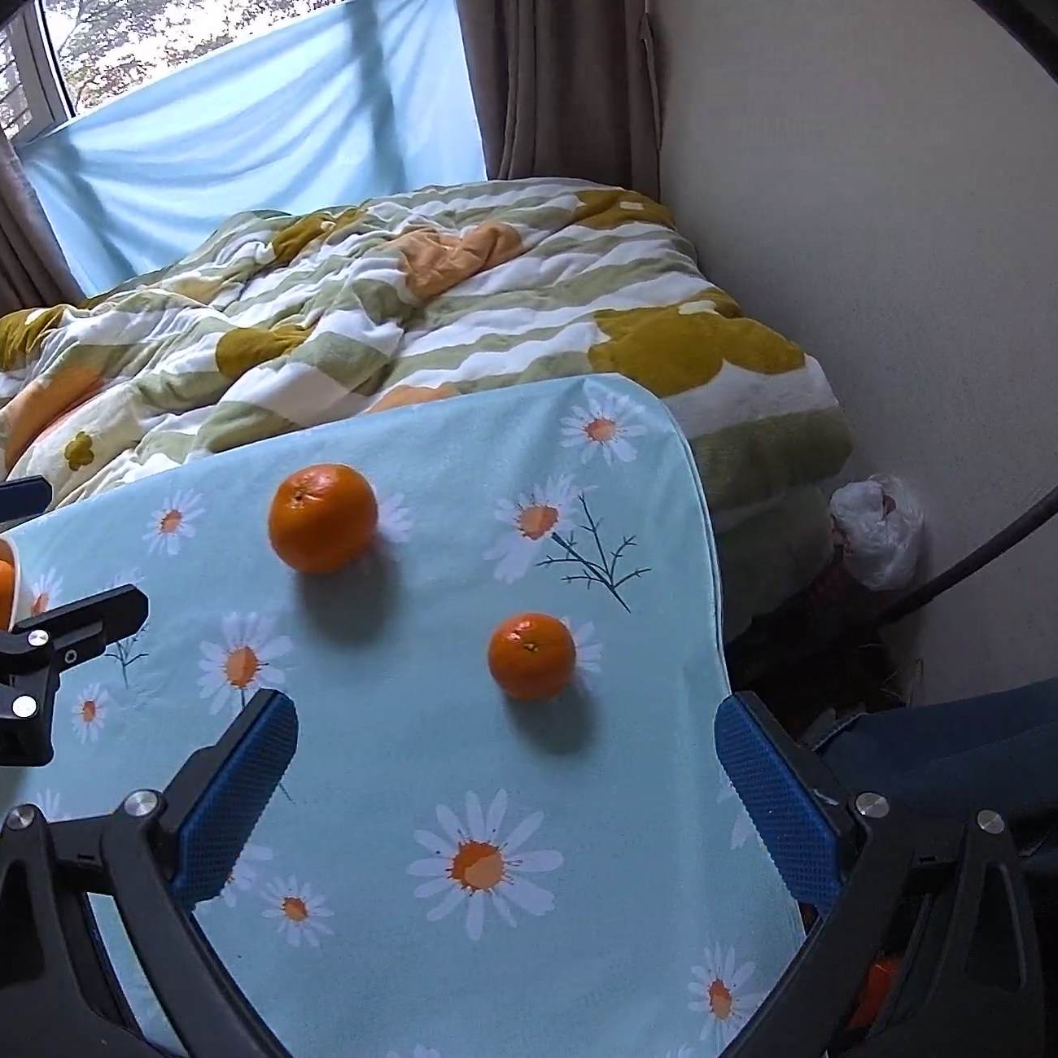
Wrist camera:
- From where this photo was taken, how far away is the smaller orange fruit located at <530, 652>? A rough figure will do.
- It's roughly 20 cm from the lens.
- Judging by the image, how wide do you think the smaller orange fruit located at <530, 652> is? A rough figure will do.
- Somewhere near 4 cm.
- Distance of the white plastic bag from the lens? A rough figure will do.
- Maybe 52 cm.
